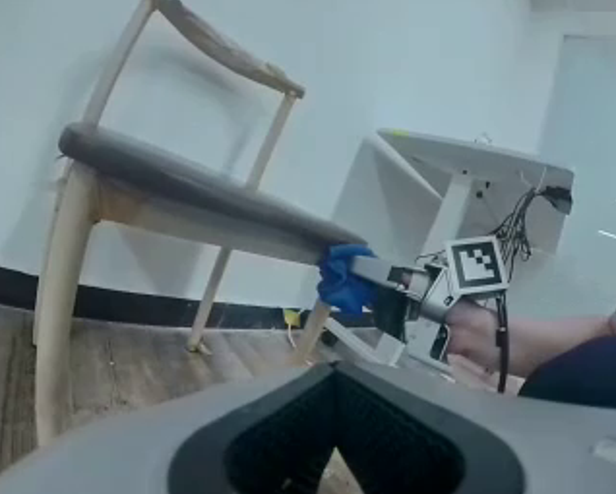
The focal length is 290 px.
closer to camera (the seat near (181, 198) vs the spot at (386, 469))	the spot at (386, 469)
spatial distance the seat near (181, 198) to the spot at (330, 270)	212 millimeters
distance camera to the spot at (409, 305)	346 millimeters
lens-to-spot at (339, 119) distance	848 millimeters
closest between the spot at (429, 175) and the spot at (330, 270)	the spot at (330, 270)
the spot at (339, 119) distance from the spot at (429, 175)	523 millimeters
